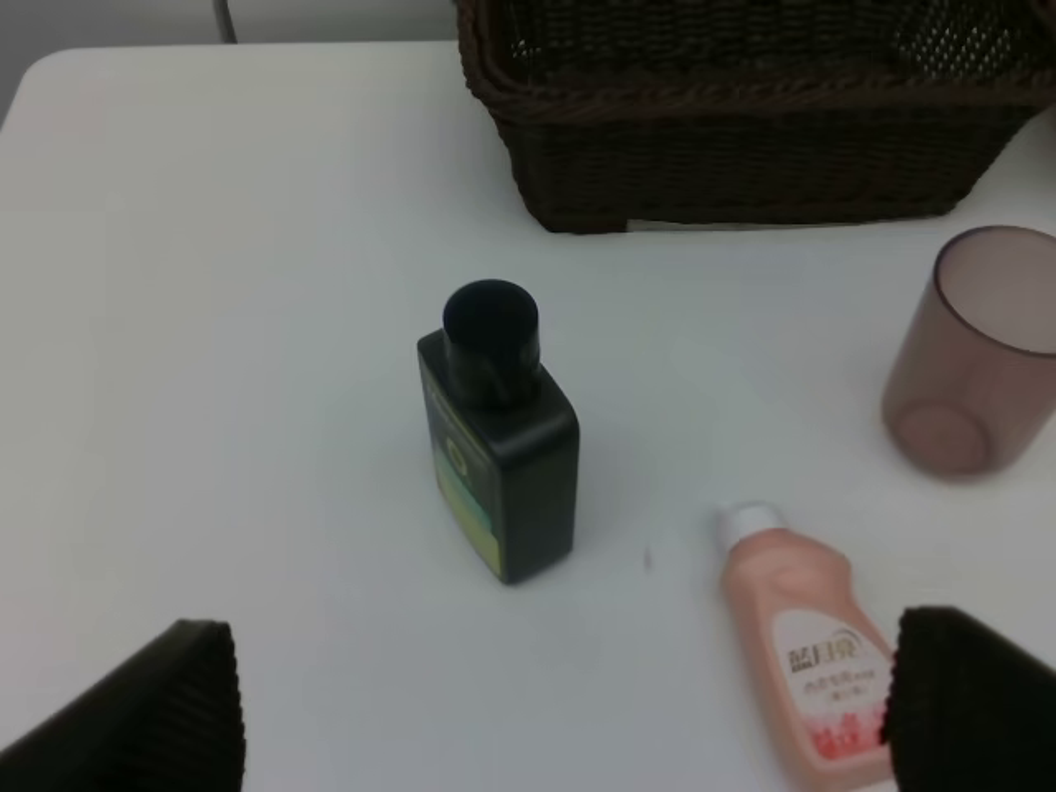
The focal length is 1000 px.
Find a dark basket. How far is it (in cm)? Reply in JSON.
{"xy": [743, 149], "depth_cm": 50.4}
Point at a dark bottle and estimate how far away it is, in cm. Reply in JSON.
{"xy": [504, 447], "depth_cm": 34.8}
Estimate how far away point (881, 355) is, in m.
0.507
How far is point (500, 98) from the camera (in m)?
0.467
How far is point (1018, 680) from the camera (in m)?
0.093
